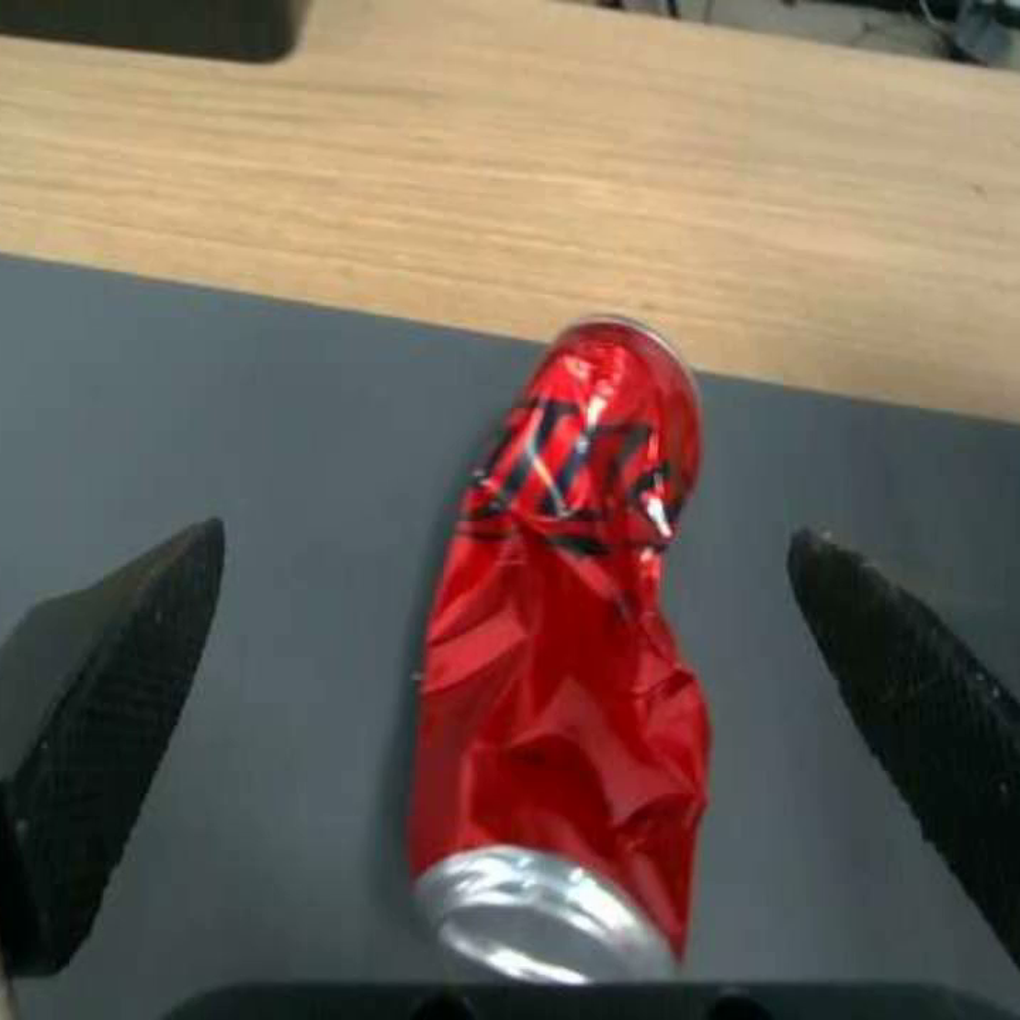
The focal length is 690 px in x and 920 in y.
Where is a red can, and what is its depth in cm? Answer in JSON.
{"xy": [564, 717], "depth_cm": 16.1}
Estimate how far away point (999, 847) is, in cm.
7.7
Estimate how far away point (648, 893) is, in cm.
13.4
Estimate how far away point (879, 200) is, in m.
0.34
